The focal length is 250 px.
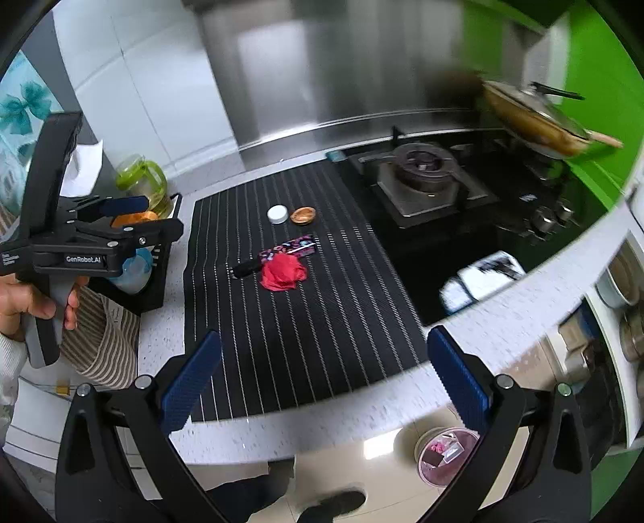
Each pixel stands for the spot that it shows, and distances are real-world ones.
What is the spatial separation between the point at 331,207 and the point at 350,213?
0.037 meters

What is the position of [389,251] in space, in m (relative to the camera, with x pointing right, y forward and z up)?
(0.094, 0.338, 0.013)

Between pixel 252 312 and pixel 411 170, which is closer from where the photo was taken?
pixel 252 312

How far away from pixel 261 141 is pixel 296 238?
26.5 cm

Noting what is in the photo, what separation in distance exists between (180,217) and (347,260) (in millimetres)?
373

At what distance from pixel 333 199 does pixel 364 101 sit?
26.8cm

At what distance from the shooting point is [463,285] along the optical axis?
0.939 ft

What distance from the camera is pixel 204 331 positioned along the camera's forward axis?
0.990 ft

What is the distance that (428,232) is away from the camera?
344mm

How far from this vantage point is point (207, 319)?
31.3cm

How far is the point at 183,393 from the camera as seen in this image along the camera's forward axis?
70 mm

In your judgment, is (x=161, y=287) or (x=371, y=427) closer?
(x=371, y=427)

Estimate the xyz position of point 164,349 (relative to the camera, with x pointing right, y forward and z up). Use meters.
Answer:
(-0.230, 0.290, -0.129)

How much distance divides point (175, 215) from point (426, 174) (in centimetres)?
50.1

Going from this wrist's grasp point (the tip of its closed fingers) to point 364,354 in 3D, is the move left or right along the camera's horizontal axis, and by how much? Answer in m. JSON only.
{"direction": "right", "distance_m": 0.046}

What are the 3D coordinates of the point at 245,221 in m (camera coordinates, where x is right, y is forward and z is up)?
(-0.137, 0.418, 0.068)

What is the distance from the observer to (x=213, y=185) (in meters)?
0.513

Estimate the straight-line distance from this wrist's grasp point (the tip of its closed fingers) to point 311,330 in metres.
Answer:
0.167

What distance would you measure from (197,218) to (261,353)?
1.038 feet

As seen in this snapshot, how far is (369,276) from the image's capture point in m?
0.322

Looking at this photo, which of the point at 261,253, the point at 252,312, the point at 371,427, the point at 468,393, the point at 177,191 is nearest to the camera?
the point at 468,393

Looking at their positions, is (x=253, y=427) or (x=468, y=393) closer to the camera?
(x=468, y=393)

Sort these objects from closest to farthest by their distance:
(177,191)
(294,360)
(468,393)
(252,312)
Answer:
(468,393) → (294,360) → (252,312) → (177,191)

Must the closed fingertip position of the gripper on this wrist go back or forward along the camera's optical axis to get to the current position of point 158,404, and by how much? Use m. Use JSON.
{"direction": "back", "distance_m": 0.073}

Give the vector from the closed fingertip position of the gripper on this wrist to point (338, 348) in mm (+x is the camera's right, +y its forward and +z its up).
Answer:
(17, 142, -65)

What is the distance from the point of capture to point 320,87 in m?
0.422

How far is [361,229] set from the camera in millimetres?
371
